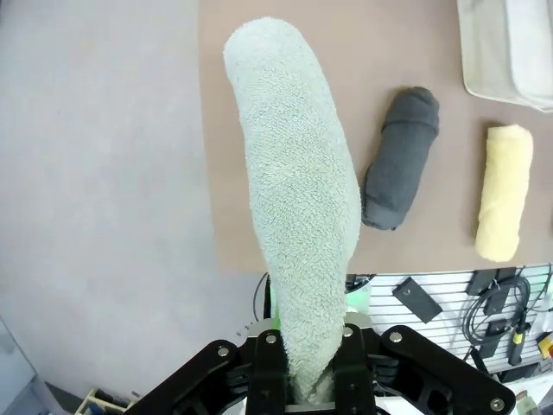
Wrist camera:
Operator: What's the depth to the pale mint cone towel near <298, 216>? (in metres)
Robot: 0.13
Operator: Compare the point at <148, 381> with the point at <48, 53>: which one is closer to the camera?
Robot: point at <48, 53>
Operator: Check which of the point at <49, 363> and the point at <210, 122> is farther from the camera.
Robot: point at <49, 363>
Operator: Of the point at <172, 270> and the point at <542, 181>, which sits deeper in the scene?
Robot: point at <172, 270>
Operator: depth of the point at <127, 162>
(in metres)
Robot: 1.49
